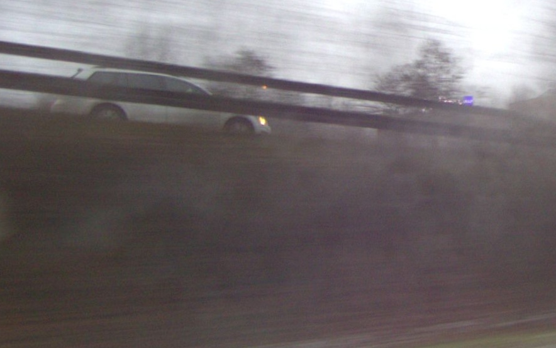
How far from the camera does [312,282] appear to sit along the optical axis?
8.45m

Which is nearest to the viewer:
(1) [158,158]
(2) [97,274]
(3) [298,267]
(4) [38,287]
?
(4) [38,287]

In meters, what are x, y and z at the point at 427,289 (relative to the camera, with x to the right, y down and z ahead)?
(2.14, 1.61, 8.70)

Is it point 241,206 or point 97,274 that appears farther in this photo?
point 241,206

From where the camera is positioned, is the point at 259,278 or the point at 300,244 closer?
the point at 259,278

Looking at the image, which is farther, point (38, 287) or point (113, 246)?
point (113, 246)

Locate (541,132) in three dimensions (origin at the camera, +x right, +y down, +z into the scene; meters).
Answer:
(4.77, -0.73, 10.66)

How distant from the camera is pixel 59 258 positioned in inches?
313

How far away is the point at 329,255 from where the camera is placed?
29.3 ft

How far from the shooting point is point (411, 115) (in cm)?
1028

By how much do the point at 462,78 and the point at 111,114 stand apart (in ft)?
19.1

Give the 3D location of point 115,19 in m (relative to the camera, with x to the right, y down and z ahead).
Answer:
(-2.10, -1.98, 8.80)

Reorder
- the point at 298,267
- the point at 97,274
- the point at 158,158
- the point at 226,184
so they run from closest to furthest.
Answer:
the point at 97,274
the point at 298,267
the point at 158,158
the point at 226,184

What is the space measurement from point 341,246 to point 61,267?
368 cm

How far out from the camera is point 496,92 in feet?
32.8

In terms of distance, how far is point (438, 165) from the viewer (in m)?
11.2

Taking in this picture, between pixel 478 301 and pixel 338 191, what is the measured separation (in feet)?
9.10

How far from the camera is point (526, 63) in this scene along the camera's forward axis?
10861 millimetres

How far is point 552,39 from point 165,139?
691 cm

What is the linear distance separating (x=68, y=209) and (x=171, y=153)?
1.63 meters

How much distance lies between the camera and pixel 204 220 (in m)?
8.96

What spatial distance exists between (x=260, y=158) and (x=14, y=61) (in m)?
3.23

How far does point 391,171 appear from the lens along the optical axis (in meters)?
10.1
